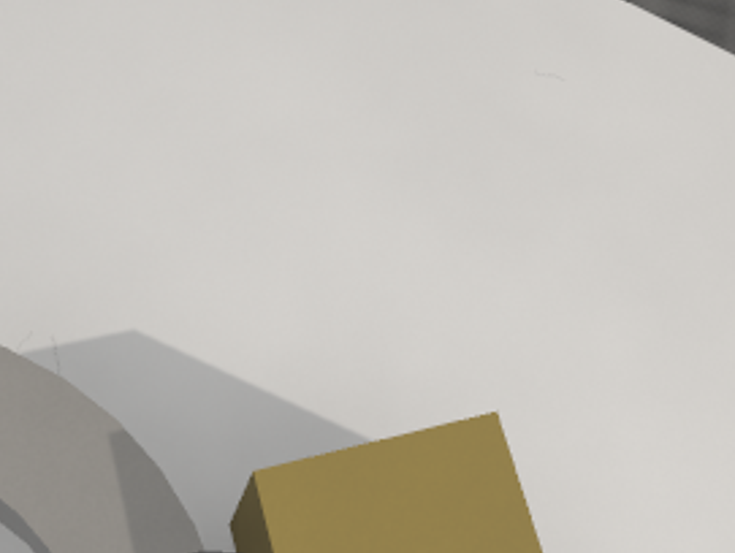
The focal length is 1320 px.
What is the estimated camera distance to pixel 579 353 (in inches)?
9.59

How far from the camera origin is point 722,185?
0.26m

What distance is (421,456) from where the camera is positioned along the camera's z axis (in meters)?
0.19

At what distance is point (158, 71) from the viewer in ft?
0.82

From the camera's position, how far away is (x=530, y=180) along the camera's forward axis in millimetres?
255
